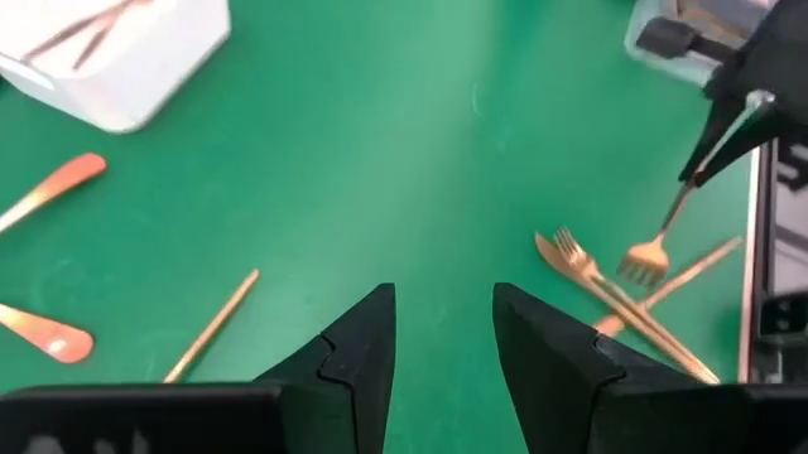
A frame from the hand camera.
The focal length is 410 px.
To end up at the fork @ x=578, y=259, should the slim copper utensil @ x=236, y=298 be nudged left or right?
right

To back off from the long handle @ x=82, y=168, should the gripper slide right or left?
right

If the long handle @ x=82, y=168 is your reference, is the fork @ x=578, y=259 up or down in this image?
down

